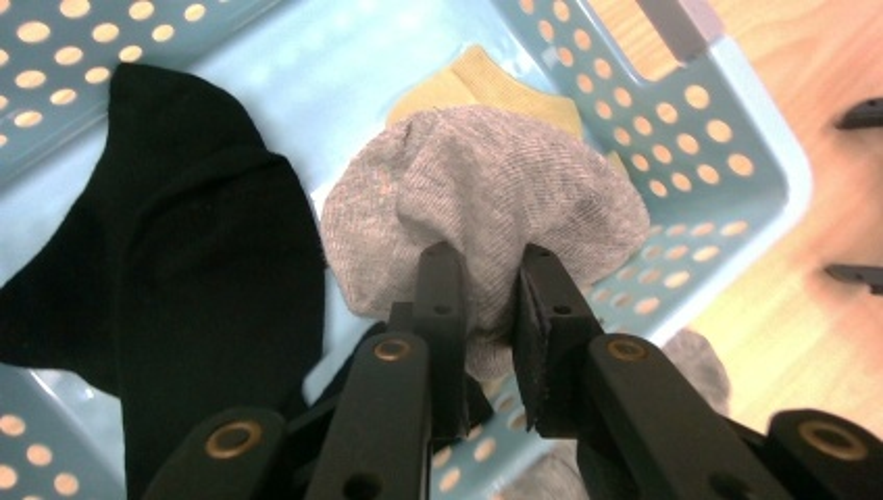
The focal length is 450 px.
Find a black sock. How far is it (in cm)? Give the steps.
Pixel: (178, 273)
Endpoints: (56, 232), (310, 366)
Size in pixels = √((310 - 56)² + (366 - 232)²) = 287 px
Actual size ≈ 11.1 cm
Distance = focal length × actual size / size in pixels = 450 × 11.1 / 287 = 17.4 cm
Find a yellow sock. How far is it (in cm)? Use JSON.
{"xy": [490, 80], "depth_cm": 21.4}
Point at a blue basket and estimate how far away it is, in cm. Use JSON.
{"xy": [732, 157], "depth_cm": 16.8}
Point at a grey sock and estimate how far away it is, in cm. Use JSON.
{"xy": [480, 192], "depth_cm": 9.7}
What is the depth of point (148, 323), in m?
0.18
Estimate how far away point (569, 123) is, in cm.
21.5
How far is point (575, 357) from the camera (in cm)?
7.9
